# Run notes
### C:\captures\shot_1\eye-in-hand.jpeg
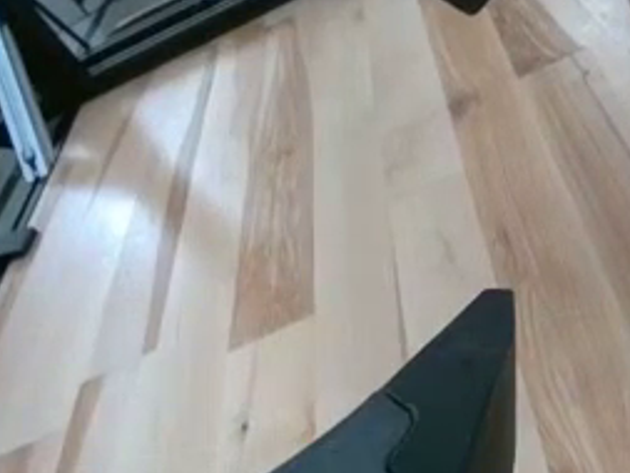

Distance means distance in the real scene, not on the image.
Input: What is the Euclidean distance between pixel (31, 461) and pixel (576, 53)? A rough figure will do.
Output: approx. 13 in
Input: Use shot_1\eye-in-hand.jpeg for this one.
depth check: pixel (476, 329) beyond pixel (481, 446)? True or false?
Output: true
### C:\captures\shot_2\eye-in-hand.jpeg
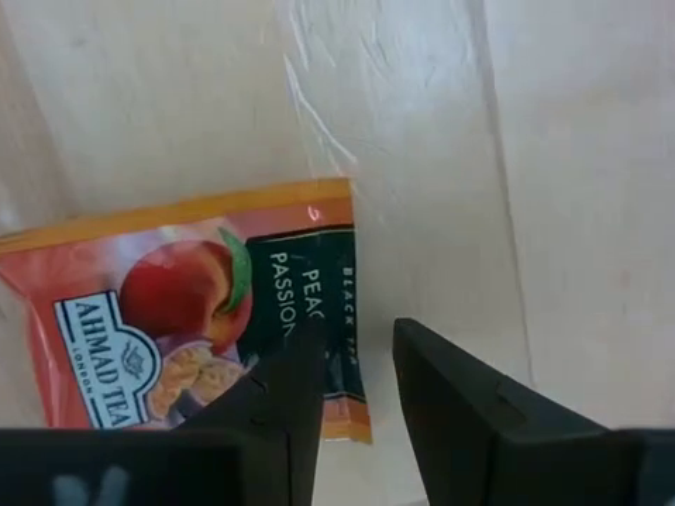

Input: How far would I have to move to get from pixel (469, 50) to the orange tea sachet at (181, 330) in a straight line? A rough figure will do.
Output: approx. 3 in
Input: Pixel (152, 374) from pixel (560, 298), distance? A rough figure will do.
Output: approx. 4 in
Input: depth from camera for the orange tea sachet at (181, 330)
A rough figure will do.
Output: approx. 4 in
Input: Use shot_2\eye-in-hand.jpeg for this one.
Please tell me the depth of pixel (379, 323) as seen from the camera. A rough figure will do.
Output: approx. 4 in
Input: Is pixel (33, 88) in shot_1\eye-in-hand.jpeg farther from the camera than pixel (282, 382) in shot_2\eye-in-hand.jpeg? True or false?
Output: true
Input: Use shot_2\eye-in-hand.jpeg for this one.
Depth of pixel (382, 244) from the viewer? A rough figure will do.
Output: approx. 4 in
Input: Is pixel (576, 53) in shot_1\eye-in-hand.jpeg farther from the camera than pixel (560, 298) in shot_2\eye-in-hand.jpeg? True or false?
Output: true
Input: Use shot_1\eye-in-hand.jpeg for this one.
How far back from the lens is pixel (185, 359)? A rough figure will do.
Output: approx. 16 in
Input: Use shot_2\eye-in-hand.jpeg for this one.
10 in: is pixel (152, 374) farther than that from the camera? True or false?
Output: false
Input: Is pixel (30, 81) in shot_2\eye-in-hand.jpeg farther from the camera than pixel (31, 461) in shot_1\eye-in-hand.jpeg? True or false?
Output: false
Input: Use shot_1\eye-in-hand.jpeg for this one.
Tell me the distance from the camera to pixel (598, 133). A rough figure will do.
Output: approx. 15 in
